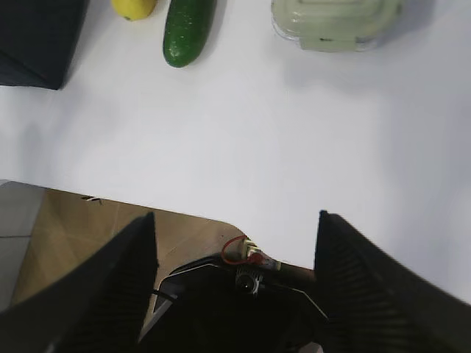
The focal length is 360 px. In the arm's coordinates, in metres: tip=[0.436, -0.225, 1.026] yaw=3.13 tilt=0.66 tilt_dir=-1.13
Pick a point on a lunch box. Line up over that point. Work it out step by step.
Lunch box: pixel (335, 22)
Going straight down, the gripper lands at: (306, 226)
Offset right in the picture ~ 0.034 m
Offset up in the picture ~ 0.159 m
Picture right, in the arm's axes = (cos(yaw), sin(yaw)) = (cos(3.13), sin(3.13)) = (-1.000, 0.012)
Picture up, in the arm's axes = (-sin(yaw), cos(yaw)) = (-0.012, -1.000)
Move = offset right * picture right + offset up * picture up = 0.034 * (-1.000, 0.012) + 0.159 * (-0.012, -1.000) = (-0.036, -0.159) m
New position = tip + move = (0.436, -0.225) + (-0.036, -0.159) = (0.400, -0.384) m
Length of the move = sqrt((-0.036)**2 + (-0.159)**2) = 0.163 m
Lined up before the move (within 0.02 m)? 0.163 >= 0.02, so no
